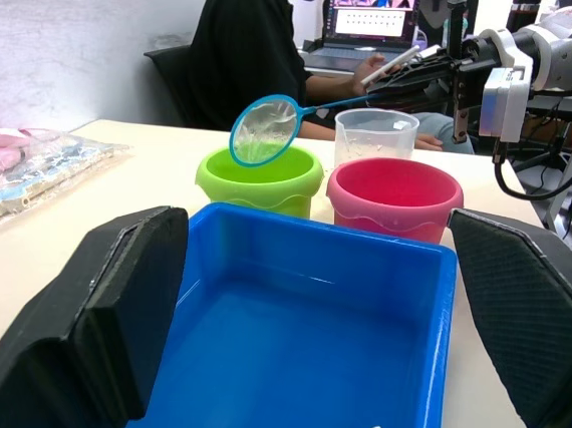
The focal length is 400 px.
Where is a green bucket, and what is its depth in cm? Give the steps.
Pixel: (281, 185)
Edges: (201, 165), (319, 186)
Span in pixels = sqrt((319 - 201)^2 + (186 - 165)^2) = 120 px
Actual span: about 10.6 cm
Distance = focal length * actual span / span in pixels = 400 * 10.6 / 120 = 35.3 cm
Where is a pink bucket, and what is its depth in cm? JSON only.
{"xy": [399, 197], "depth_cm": 36.4}
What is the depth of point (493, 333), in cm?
7.8
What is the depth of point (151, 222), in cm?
7.6
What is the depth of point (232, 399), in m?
0.242
